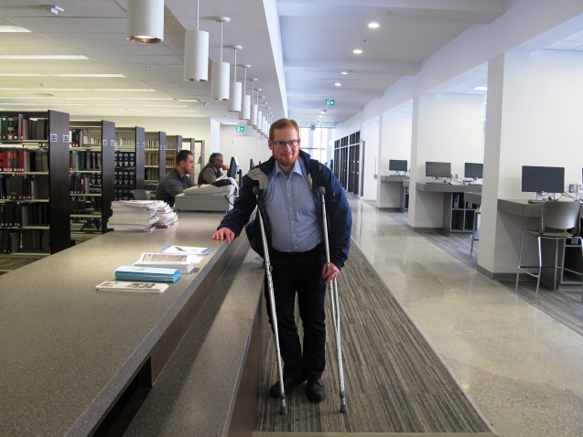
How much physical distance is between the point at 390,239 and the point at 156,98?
293 inches

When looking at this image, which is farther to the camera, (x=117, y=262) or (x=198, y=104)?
(x=198, y=104)

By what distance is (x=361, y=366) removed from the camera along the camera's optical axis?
3.59 metres

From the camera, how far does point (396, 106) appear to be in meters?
12.6

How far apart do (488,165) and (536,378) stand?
377cm

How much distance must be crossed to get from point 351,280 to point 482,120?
5.98 meters

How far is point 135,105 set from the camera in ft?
49.0

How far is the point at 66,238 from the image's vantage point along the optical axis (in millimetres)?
7073

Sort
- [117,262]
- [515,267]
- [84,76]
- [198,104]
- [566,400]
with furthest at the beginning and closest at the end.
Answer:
[198,104], [84,76], [515,267], [566,400], [117,262]

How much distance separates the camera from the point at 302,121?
26.6 metres

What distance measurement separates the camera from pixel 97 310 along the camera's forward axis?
167 centimetres

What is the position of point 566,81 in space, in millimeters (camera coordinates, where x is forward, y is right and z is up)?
(6080, 3432, 1710)

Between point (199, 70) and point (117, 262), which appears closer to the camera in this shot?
point (117, 262)

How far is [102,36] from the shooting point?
20.3 feet

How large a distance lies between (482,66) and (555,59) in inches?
45.6

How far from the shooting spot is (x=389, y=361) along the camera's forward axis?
3.68 metres

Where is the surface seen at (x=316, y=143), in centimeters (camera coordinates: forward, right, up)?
(3102, 157, 476)

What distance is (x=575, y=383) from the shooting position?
337 cm

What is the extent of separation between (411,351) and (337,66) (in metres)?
7.59

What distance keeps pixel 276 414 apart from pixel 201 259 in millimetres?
1092

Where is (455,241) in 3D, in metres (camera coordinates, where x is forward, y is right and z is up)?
(9.44, 3.16, -0.45)

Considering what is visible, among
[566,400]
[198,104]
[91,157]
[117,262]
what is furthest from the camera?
[198,104]

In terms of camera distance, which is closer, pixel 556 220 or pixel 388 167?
pixel 556 220
